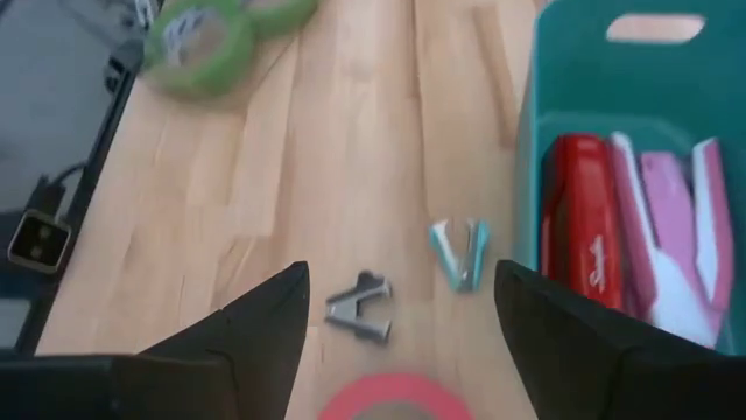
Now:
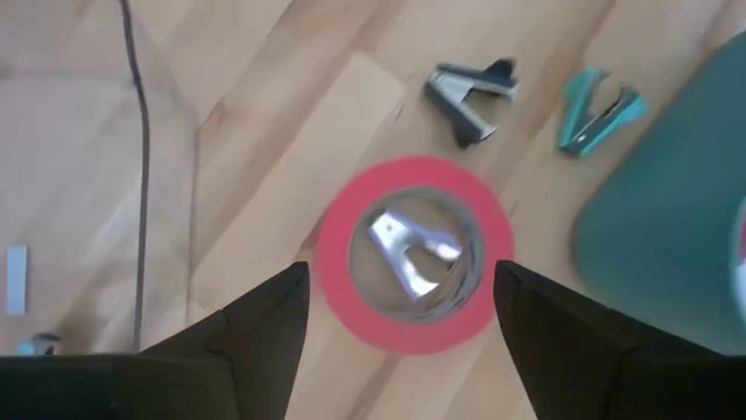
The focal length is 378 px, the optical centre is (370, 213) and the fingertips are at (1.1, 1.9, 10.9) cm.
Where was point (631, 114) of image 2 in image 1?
[483, 236]
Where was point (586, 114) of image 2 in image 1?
[456, 257]
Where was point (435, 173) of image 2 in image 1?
[377, 387]
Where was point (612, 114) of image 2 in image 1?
[472, 245]
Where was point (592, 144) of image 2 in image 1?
[476, 273]
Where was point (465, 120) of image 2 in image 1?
[366, 331]
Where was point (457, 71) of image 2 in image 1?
[340, 297]
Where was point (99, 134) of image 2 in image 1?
out of view
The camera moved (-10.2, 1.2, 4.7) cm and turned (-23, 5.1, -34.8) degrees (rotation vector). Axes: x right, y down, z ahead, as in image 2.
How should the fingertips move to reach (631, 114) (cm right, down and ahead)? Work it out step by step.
Match in image 1: (483, 236)
Lens distortion: small
Without the rotation = (483, 236) rotated by (23, -5.1, 34.8) degrees = (463, 143)
Disparity in x = 463 - 631 = -168 px
Pixels from centre = 463 - 370 = 93 px
Depth = (focal length * move right - pixels from centre * move ahead) / disparity = (378 * (-10.2) - 93 * 4.7) / (-168) = (-3855.6 - 437.1) / (-168) = -4292.7 / (-168) = 25.6 cm
Right of the camera: about 17.9 cm
Down from the camera: about -6.7 cm
Offset = (right, down, depth) - fingertips = (17.9, -6.7, 25.6) - (1.1, 1.9, 10.9) = (16.8, -8.6, 14.7) cm
Between the fingers? no
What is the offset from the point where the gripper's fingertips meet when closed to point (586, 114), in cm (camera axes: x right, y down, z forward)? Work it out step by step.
Match in image 1: (456, 257)
Lens distortion: small
Without the rotation = (456, 257) rotated by (23, -5.1, 34.8) degrees = (428, 144)
Disparity in x = 428 - 586 = -158 px
Pixels from centre = 428 - 370 = 58 px
Depth = (focal length * move right - pixels from centre * move ahead) / disparity = (378 * (-10.2) - 58 * 4.7) / (-158) = (-3855.6 - 272.6) / (-158) = -4128.2 / (-158) = 26.1 cm
Right of the camera: about 15.1 cm
Down from the camera: about -6.8 cm
Offset = (right, down, depth) - fingertips = (15.1, -6.8, 26.1) - (1.1, 1.9, 10.9) = (14.0, -8.7, 15.2) cm
Between the fingers? no
